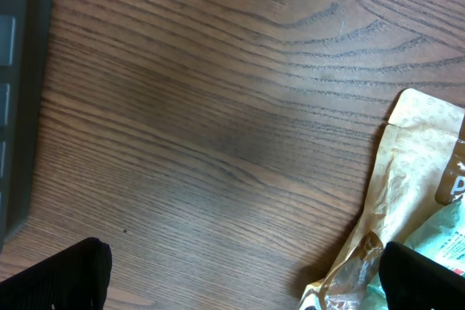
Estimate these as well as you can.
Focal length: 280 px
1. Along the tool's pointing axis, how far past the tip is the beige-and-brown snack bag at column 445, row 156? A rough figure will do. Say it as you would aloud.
ten centimetres
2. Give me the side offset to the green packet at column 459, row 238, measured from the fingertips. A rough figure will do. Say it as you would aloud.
right thirteen centimetres
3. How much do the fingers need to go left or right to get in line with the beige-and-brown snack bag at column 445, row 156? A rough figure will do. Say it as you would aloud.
right fourteen centimetres
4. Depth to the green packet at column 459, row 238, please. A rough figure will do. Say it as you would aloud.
sixteen centimetres
